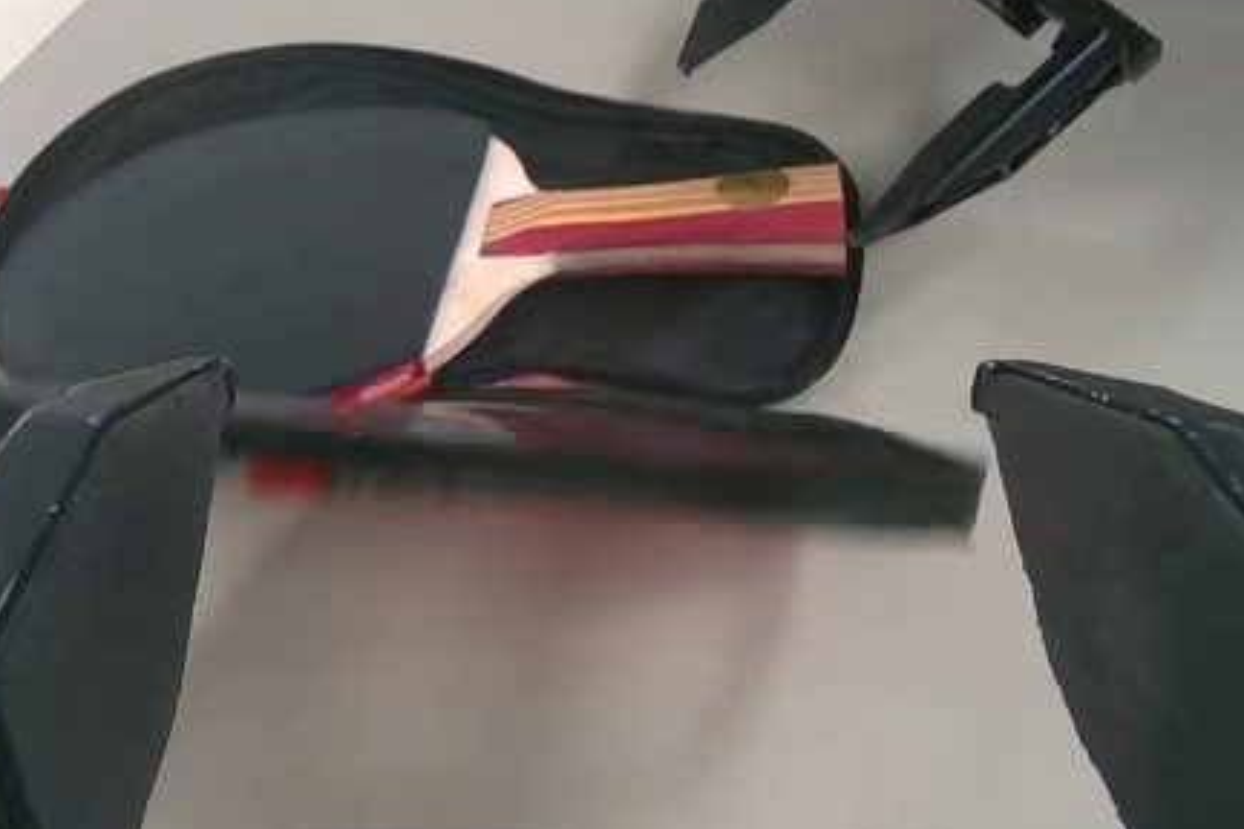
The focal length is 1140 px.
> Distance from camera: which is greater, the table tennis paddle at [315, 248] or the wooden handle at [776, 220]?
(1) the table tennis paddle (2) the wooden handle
1
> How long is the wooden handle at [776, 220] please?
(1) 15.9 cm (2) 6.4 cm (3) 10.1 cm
3
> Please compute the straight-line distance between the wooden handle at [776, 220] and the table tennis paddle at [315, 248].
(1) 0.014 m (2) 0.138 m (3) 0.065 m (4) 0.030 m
2
